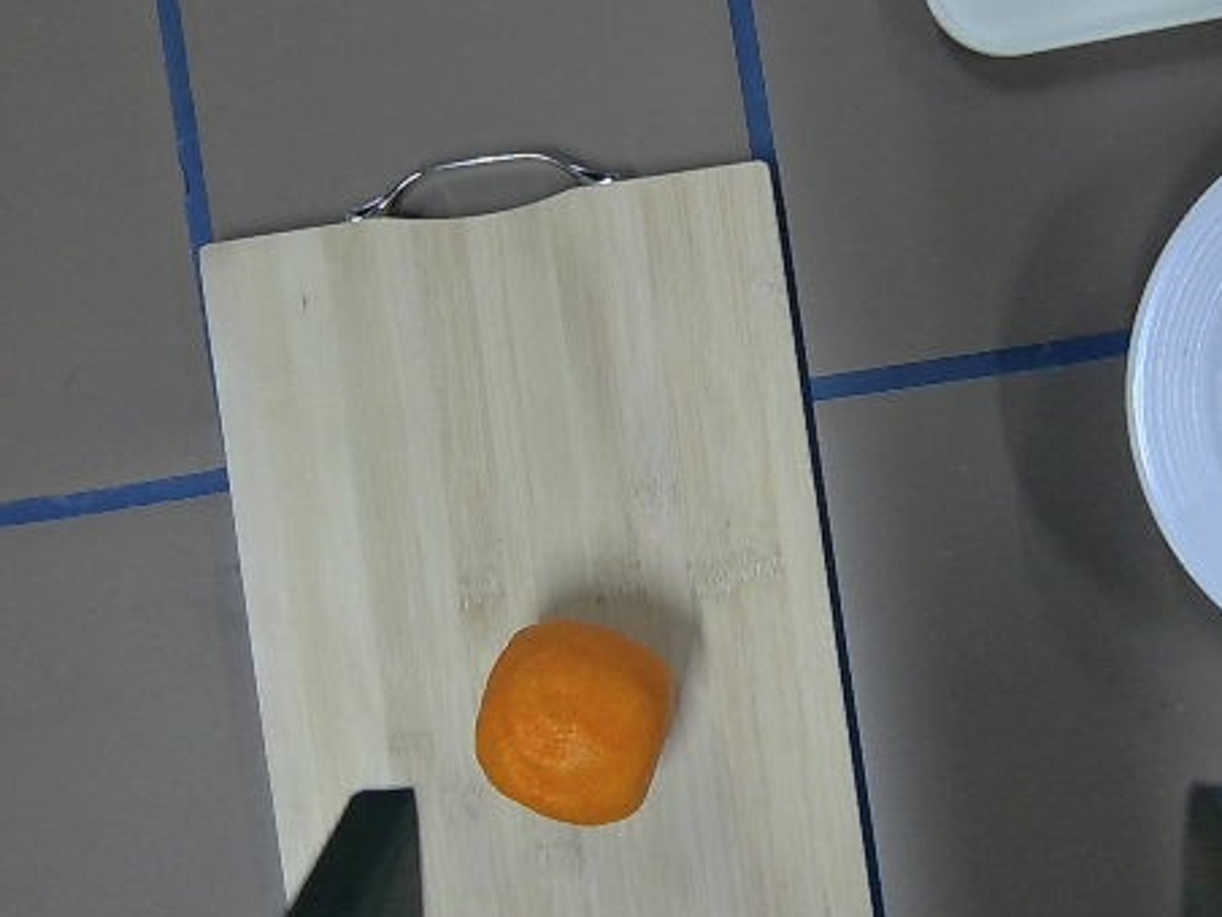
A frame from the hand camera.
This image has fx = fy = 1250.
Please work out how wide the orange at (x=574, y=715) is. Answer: about 68 millimeters
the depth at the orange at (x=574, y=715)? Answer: about 446 millimeters
